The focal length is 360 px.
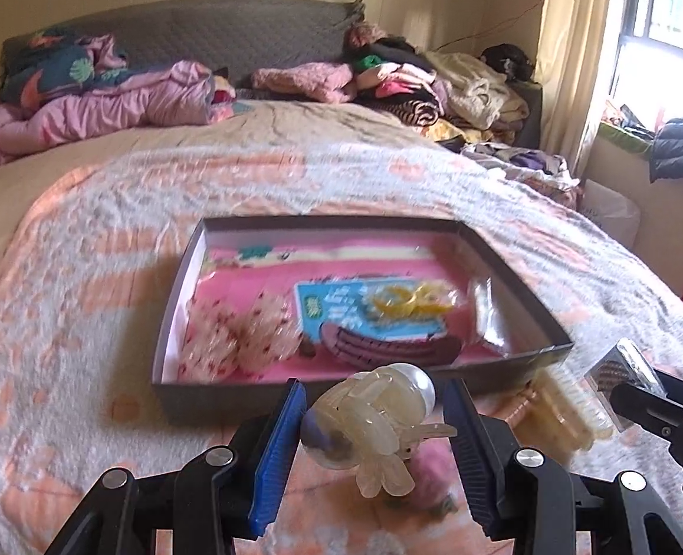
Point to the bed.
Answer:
[48,338]

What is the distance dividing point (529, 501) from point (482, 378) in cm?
18.1

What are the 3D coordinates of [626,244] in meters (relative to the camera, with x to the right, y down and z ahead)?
(1.336, -0.183, 1.332)

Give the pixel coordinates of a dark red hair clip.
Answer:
(390, 346)

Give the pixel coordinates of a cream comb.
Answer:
[573,415]

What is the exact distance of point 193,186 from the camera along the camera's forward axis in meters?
0.537

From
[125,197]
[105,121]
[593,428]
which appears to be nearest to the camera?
[593,428]

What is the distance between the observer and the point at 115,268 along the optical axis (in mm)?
333

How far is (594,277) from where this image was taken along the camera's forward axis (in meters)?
0.412

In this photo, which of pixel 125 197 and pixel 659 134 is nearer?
pixel 125 197

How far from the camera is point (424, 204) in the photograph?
0.543 metres

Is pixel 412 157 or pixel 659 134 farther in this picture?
pixel 659 134

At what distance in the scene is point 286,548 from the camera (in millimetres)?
144

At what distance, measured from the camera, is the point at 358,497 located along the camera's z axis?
0.564 ft

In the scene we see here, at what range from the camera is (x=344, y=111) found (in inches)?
51.66

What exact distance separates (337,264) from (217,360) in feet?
0.614

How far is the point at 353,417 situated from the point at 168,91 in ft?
4.167

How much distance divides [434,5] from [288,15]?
1045 millimetres

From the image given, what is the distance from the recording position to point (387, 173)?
0.681 meters

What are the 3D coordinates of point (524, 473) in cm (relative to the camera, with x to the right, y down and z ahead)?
(3.9, 4.2, 6.3)
